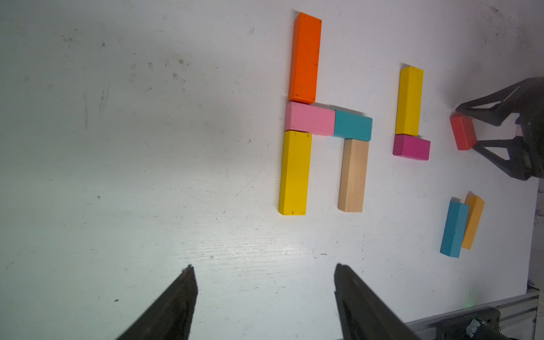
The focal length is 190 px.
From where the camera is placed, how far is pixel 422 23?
287 millimetres

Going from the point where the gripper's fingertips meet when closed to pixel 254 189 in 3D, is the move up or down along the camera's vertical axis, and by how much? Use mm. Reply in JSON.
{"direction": "up", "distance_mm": 28}

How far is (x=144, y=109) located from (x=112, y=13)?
0.255 ft

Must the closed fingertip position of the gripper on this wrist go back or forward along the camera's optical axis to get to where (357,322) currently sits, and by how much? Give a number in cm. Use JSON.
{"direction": "back", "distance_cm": 1.8}

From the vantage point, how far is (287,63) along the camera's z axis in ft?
0.715

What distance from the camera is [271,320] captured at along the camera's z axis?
0.231 metres

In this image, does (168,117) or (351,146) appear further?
(351,146)

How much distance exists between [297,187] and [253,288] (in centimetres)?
12.1

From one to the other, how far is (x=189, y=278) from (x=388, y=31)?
0.352 m

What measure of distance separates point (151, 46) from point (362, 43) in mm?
249

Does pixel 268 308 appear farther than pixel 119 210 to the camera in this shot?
Yes

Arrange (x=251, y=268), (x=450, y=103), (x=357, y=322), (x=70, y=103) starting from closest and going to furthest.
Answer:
(x=357, y=322), (x=70, y=103), (x=251, y=268), (x=450, y=103)

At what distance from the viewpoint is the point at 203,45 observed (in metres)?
0.188

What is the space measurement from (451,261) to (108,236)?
51.8 cm

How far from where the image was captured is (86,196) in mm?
164

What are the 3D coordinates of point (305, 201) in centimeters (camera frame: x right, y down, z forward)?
(4.1, 3.7, 22.1)

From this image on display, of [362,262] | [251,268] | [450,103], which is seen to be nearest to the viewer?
[251,268]

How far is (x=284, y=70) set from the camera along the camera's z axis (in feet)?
0.712

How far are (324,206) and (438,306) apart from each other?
1.029ft

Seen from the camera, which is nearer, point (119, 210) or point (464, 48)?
point (119, 210)

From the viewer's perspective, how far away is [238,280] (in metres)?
0.215

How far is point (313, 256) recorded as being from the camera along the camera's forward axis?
0.805ft

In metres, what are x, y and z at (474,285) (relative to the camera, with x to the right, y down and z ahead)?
(0.406, 0.219, 0.376)

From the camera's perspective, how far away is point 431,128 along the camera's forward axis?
0.308m

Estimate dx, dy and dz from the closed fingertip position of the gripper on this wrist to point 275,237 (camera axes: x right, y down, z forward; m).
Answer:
(0.007, 0.027, 0.131)

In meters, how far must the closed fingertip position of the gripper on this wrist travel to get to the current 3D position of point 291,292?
0.174

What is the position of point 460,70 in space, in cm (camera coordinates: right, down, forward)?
(32.6, -15.4, 32.3)
